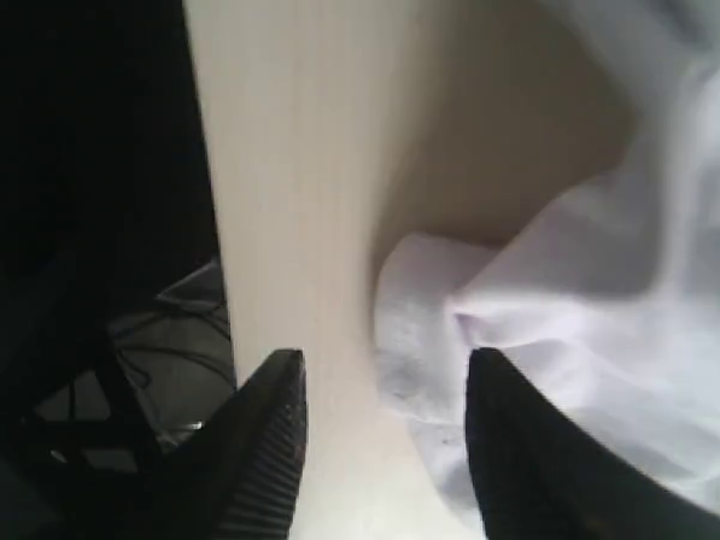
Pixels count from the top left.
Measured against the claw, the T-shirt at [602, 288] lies right.
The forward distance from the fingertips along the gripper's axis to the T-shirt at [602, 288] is 8.2cm.
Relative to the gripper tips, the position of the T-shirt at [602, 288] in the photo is higher.
